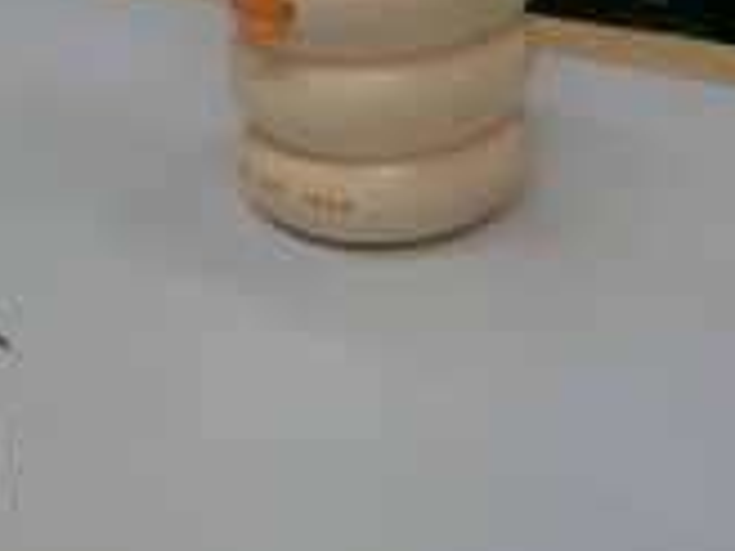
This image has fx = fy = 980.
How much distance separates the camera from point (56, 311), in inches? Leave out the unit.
12.0
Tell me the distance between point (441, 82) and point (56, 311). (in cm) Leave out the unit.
14.0
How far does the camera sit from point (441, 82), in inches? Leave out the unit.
11.6
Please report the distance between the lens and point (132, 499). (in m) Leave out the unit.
0.235
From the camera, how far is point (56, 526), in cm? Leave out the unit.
22.9
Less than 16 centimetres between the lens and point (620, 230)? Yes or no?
No
